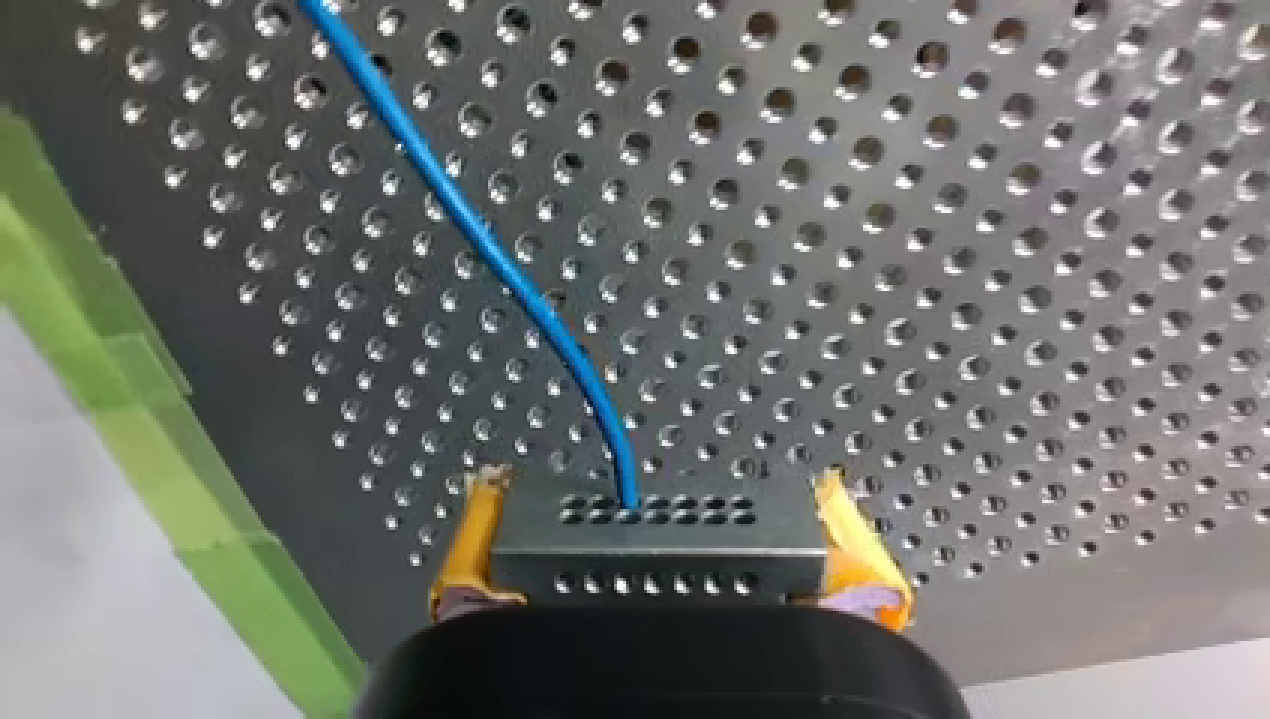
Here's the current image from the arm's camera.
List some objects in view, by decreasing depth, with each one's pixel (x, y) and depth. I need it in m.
green tape: [82, 313]; 0.290 m
perforated metal sheet: [995, 265]; 0.268 m

